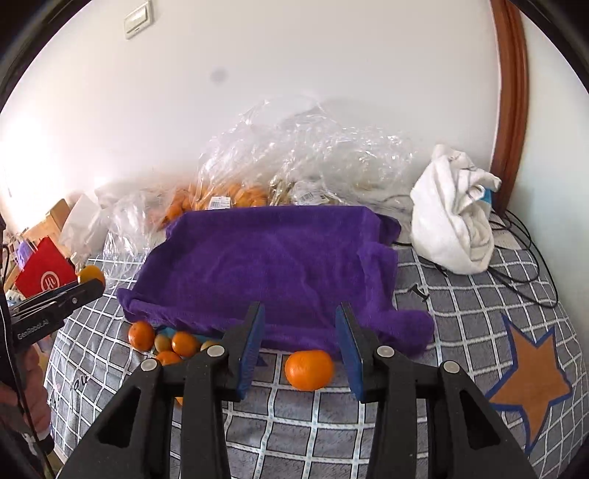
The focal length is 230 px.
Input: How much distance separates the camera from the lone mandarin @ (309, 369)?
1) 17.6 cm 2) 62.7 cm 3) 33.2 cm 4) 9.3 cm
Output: 1
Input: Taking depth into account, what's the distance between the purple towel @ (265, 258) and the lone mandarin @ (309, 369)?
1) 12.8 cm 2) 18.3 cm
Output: 2
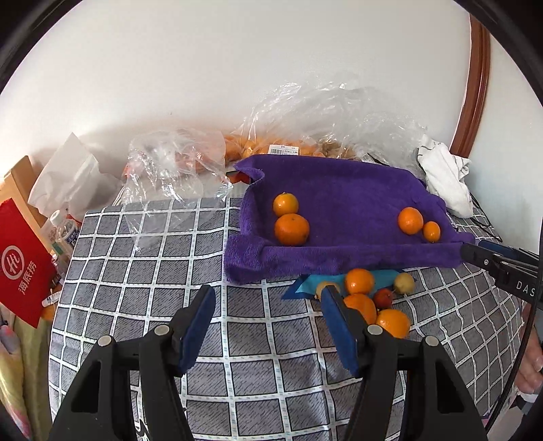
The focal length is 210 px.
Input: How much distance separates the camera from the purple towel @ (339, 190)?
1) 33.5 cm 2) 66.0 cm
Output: 1
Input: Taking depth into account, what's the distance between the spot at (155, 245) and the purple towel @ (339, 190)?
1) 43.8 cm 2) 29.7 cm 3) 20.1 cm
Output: 2
